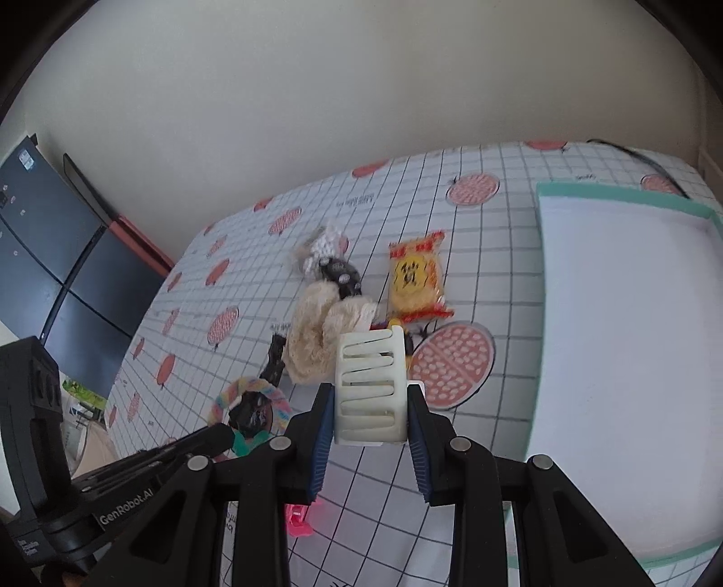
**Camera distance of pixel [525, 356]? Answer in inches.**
6.6 in.

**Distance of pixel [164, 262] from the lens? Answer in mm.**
1383 mm.

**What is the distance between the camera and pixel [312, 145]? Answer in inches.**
19.9 in.

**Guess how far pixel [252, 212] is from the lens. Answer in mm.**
590 mm.

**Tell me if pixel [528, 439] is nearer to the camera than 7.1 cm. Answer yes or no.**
No.

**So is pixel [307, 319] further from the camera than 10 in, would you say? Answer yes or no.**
No.

